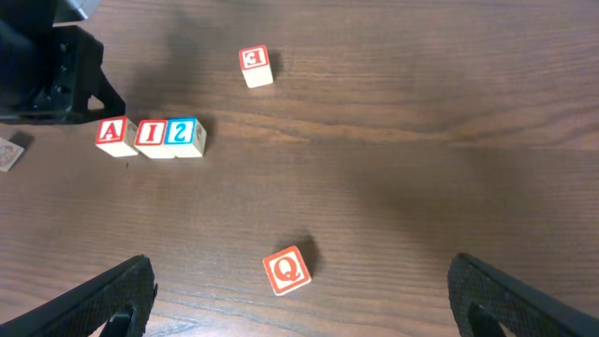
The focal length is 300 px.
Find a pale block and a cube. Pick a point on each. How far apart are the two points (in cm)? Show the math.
Pale block: at (185, 131), depth ≈ 29.8 cm
Cube: at (255, 60), depth ≈ 32.5 cm
Difference in the image plane ≈ 10.2 cm
Depth difference = 32.5 − 29.8 = 2.7 cm
Straight-line distance = √(difference in the image plane² + depth difference²) = √(10.2² + 2.7²) = 10.6 cm
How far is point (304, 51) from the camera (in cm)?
36.3
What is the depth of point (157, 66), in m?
0.37
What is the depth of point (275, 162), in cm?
31.0
